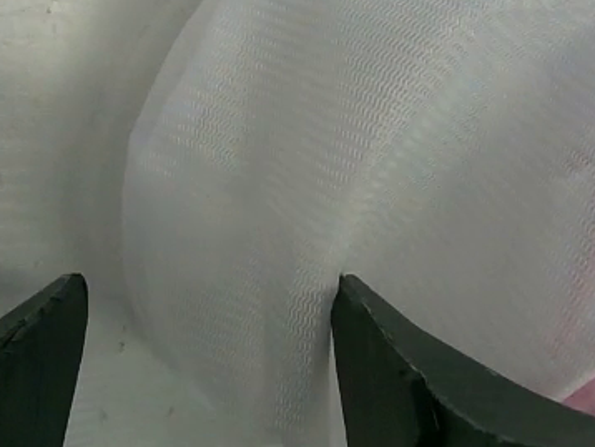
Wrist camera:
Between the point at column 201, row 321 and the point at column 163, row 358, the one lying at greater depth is the point at column 163, row 358.
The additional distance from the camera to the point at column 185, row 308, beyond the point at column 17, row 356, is two inches.
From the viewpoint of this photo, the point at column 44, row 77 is six inches away.
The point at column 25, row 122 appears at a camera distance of six inches.
